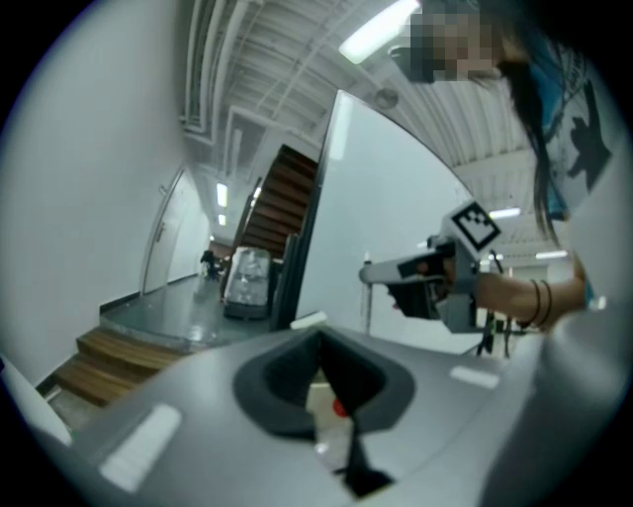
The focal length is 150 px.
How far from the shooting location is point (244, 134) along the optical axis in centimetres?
150.6

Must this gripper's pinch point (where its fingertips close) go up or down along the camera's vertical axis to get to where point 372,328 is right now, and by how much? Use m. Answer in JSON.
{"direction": "down", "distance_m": 0.111}

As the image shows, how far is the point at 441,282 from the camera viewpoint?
0.475ft

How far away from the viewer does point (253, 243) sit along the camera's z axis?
2.74 m

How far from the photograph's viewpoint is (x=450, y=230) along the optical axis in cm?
13.0

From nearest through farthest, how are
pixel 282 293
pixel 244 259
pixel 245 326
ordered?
pixel 282 293
pixel 245 326
pixel 244 259

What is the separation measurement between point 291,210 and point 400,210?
2481 mm

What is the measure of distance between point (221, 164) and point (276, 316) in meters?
2.91

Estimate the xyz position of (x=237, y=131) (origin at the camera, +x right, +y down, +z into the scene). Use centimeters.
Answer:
(-100.3, -154.0, 143.1)

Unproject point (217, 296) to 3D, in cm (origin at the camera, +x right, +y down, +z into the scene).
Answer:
(-205.9, 88.7, 265.9)

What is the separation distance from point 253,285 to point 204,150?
7.571ft

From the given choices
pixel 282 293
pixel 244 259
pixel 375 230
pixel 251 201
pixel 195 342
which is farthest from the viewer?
pixel 251 201

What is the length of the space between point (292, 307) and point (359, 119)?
0.57 meters

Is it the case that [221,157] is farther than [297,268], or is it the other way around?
[221,157]

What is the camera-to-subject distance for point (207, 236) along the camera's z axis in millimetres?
3311

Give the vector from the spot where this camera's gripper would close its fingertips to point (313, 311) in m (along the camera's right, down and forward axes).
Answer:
(-0.016, 0.053, 0.152)

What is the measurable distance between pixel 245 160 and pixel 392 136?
237.6 centimetres

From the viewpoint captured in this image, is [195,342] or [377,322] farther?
[195,342]

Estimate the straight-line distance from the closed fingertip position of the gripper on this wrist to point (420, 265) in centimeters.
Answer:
12.2

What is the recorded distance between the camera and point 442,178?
49.5cm

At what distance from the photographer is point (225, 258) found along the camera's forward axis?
3.45m

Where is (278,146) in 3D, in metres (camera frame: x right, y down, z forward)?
(-0.527, -1.445, 1.719)

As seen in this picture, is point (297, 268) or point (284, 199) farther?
point (284, 199)

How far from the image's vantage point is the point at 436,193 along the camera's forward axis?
0.45 metres

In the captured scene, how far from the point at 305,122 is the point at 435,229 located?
76.93 inches

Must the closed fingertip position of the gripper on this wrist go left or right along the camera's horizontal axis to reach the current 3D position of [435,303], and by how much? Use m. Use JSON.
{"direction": "right", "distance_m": 0.141}

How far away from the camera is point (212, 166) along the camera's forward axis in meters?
2.11
